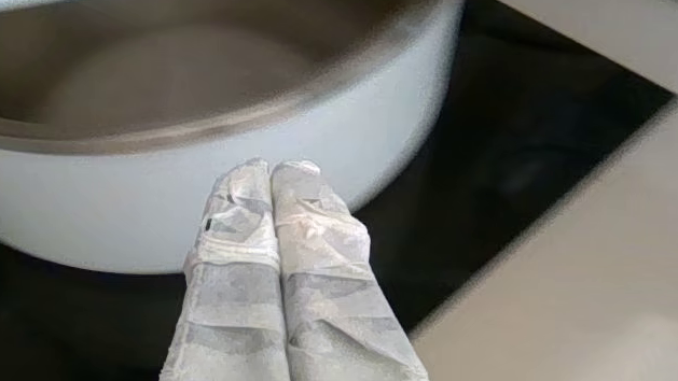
**what depth is the surface at x=509, y=335 at
Give it in centimeters. Format: JSON**
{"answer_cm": 34.2}

**Work out how far the surface at x=142, y=59 is from the camera's viewpoint. Give it in centimeters. Format: JSON**
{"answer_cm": 44.7}

**Along the viewing direction, how far away is the surface at x=512, y=122 in centimeters? Format: JSON**
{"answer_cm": 42.4}

**The surface at x=87, y=43 is it farther from camera than the surface at x=14, y=365? Format: JSON**
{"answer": true}

**Length of the straight line joining the surface at x=604, y=249 and the surface at x=142, y=59 in centimeters? Format: JSON**
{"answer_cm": 29.1}

**How far does the camera sit from the surface at x=257, y=143 in centimeters? Format: JSON**
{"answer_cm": 28.0}

**How far back from the lens is the surface at x=604, y=249 in centimeters? Format: JSON**
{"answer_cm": 37.4}

